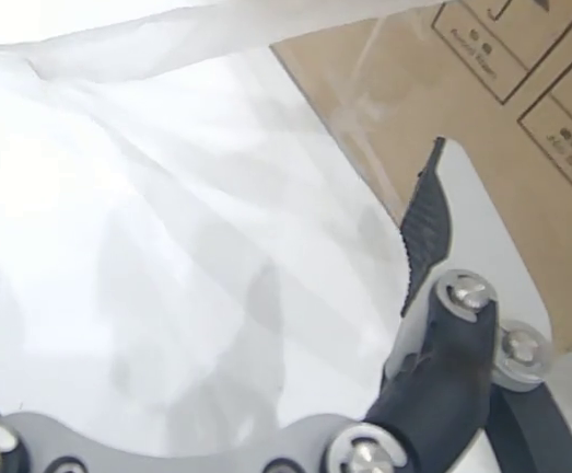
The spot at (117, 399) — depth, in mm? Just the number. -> 218
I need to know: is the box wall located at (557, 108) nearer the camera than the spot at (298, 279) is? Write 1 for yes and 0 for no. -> 1
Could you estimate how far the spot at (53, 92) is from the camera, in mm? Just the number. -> 255
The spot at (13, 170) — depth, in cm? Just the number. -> 23.9
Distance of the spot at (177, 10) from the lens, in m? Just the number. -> 0.277
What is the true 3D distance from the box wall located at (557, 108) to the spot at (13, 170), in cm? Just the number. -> 22.3
